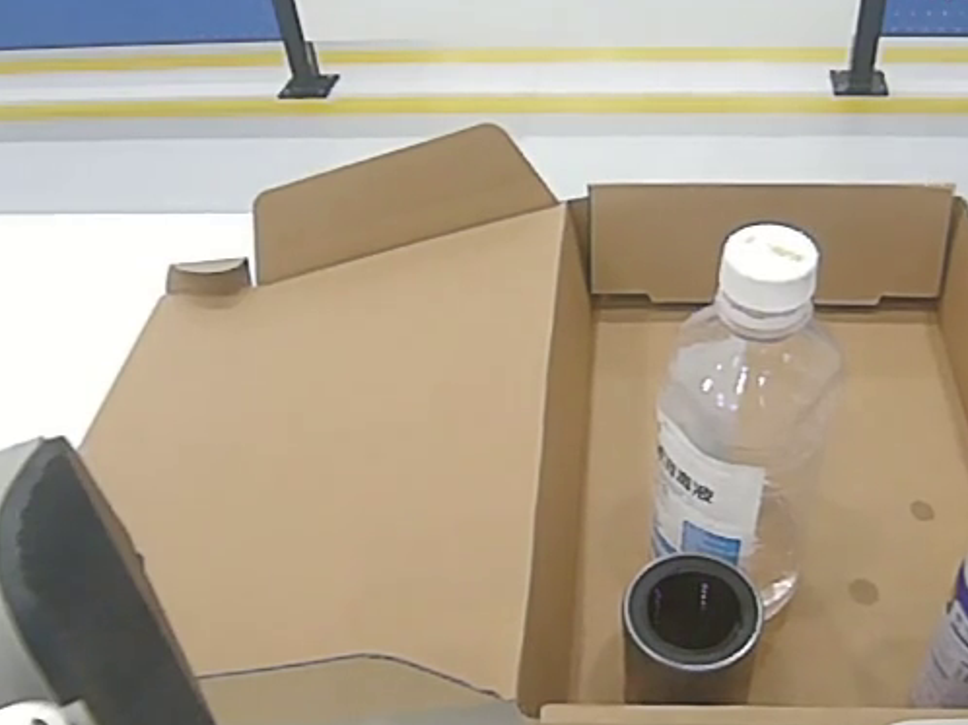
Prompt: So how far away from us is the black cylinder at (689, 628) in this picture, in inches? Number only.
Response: 13.8

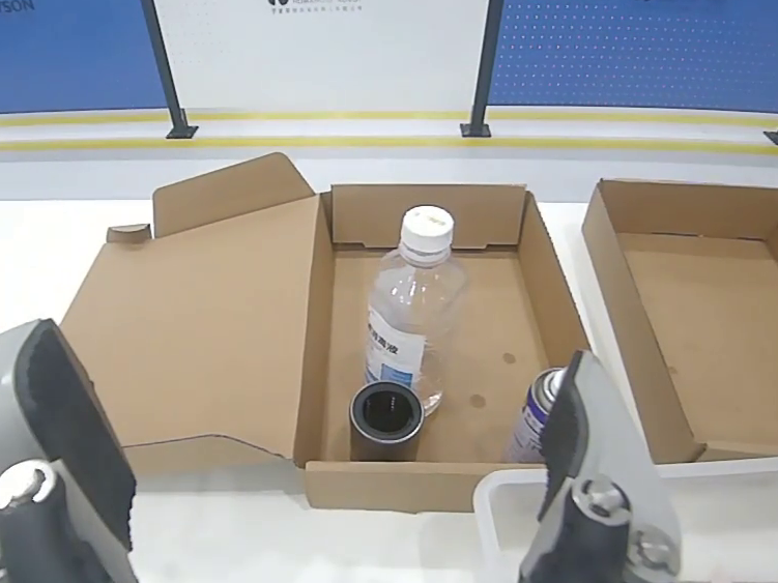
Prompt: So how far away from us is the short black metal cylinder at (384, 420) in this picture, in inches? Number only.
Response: 13.9

